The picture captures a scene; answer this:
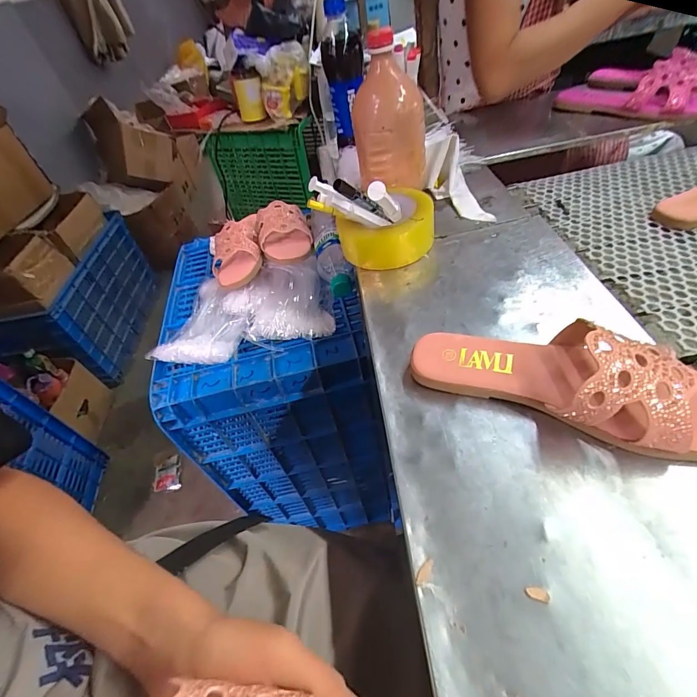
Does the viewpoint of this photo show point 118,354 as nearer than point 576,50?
No

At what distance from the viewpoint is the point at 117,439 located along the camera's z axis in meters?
1.381

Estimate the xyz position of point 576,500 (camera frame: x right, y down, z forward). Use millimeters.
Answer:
(157, 105, 260)

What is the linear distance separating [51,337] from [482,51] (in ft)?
4.865

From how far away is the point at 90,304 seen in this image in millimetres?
1478

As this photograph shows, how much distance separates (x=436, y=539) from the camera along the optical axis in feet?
0.849

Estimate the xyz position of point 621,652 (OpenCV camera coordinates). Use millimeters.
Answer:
(149, 166, 206)

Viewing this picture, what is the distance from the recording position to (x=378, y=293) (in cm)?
45.5

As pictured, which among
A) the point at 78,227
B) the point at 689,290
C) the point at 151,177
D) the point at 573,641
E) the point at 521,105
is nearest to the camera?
the point at 573,641

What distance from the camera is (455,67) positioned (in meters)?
0.720

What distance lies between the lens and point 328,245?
0.601 m

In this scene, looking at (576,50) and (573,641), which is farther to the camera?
(576,50)

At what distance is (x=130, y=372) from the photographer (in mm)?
1605

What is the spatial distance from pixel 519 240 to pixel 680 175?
1.070 ft

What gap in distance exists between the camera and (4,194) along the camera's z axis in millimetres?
1291

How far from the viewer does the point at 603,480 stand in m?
0.266

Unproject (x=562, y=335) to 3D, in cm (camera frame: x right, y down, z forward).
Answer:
(18.3, -1.1, 32.3)

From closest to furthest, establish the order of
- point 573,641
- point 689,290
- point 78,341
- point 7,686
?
point 573,641 → point 7,686 → point 689,290 → point 78,341

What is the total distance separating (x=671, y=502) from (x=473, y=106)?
29.66 inches

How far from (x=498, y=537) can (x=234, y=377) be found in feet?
1.303

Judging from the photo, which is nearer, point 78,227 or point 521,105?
point 521,105

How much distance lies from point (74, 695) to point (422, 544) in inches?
9.93

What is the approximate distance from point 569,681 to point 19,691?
0.322 meters
